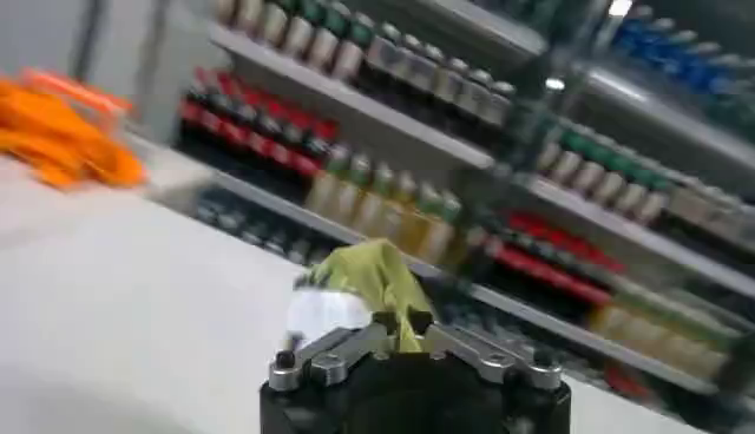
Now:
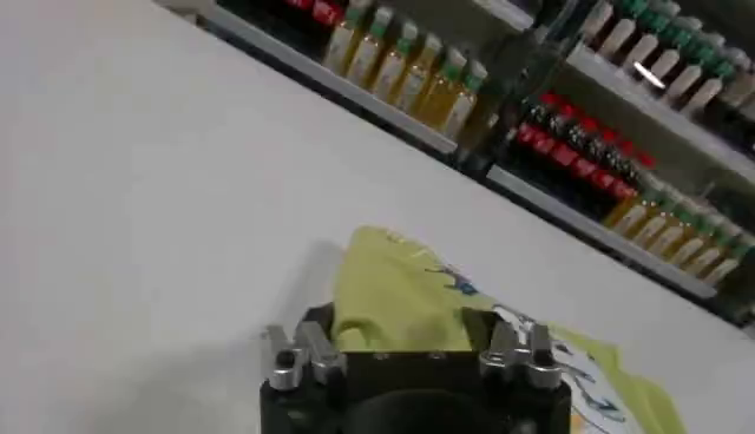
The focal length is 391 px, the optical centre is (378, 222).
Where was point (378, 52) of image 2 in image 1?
[357, 195]
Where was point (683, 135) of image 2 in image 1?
[640, 242]
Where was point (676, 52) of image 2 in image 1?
[617, 174]
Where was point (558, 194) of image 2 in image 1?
[540, 304]
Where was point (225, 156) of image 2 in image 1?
[238, 380]
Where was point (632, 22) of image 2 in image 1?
[576, 154]
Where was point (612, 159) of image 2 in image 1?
[583, 268]
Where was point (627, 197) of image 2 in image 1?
[604, 302]
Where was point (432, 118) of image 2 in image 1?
[412, 247]
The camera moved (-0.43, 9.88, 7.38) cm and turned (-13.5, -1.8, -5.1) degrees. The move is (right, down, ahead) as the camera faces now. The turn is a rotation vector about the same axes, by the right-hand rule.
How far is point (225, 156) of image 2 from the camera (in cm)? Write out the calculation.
In image 1: (238, 380)
Lens distortion: small
Without the rotation = (238, 380) rotated by (13.5, 1.8, 5.1) degrees = (251, 268)
Parallax in y = 268 − 156 = 112 px
Pixels from centre = 268 − 222 = 46 px
Depth = (focal length × move down − pixels from centre × move ahead) ÷ parallax = (391 × 9.88 − 46 × 7.38) ÷ 112 = (3863.08 − 339.48) ÷ 112 = 3523.6 ÷ 112 = 31.5 cm
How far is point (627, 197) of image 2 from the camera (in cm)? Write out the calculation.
In image 1: (604, 302)
Lens distortion: small
Without the rotation = (604, 302) rotated by (13.5, 1.8, 5.1) degrees = (611, 230)
Parallax in y = 230 − 197 = 33 px
Pixels from centre = 230 − 222 = 8 px
Depth = (focal length × move down − pixels from centre × move ahead) ÷ parallax = (391 × 9.88 − 8 × 7.38) ÷ 33 = (3863.08 − 59.04) ÷ 33 = 3804.04 ÷ 33 = 115.3 cm
